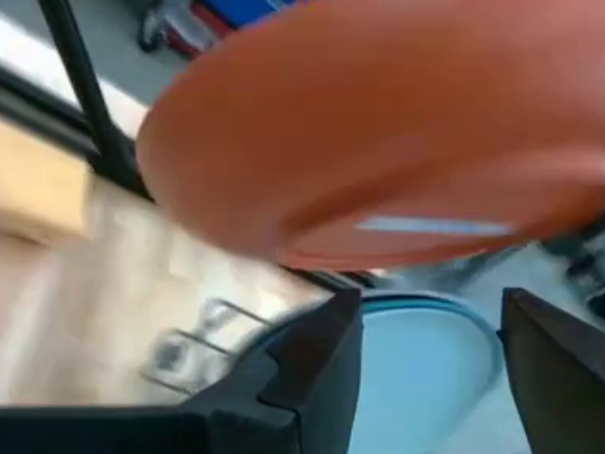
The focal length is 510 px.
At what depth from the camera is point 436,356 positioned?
44.9cm

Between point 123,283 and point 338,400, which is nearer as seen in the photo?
point 338,400

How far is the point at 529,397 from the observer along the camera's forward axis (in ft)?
0.270

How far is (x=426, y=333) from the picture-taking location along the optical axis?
1.388ft

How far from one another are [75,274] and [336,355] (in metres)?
0.503

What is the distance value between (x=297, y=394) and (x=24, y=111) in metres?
0.609

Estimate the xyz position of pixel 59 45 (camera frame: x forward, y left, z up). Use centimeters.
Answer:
(51.7, 22.8, 17.4)

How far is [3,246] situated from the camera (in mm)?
495

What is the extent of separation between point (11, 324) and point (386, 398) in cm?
32.9

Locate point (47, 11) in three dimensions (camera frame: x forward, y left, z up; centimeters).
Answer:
(49.6, 23.0, 19.8)

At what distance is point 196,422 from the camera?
37mm

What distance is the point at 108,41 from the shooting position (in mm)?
2218

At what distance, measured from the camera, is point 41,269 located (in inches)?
19.95

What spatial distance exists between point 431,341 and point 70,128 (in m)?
0.462

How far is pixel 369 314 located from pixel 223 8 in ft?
7.601

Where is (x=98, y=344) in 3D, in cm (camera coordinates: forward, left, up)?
(50.0, 18.4, -10.8)

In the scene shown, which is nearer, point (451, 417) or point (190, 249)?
point (451, 417)

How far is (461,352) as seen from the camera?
45.1 cm

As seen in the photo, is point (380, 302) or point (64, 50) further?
point (64, 50)

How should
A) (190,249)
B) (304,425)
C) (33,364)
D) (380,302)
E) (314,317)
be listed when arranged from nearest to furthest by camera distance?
1. (304,425)
2. (314,317)
3. (380,302)
4. (33,364)
5. (190,249)

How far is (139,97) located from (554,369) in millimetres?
2257

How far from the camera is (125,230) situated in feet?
1.977

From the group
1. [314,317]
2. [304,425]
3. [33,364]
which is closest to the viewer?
[304,425]
